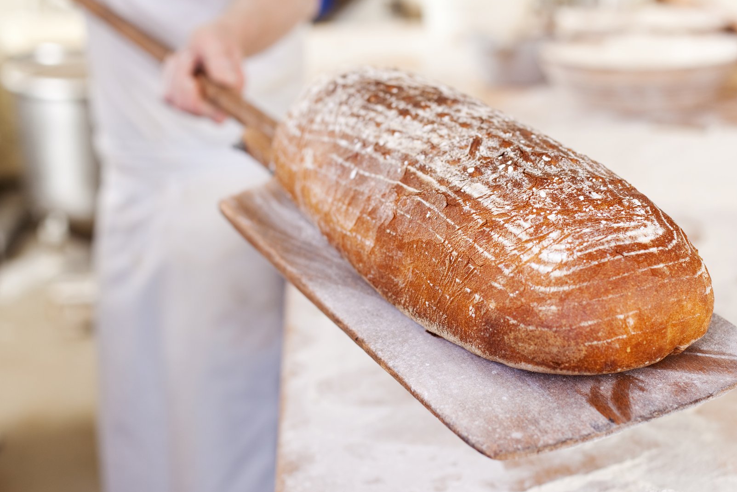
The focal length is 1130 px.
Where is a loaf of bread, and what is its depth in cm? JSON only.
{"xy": [492, 227], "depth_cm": 80.4}
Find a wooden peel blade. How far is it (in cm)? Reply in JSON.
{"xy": [481, 381], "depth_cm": 78.8}
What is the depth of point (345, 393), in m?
0.958
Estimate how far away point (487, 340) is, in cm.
79.4
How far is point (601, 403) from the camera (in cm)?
76.6
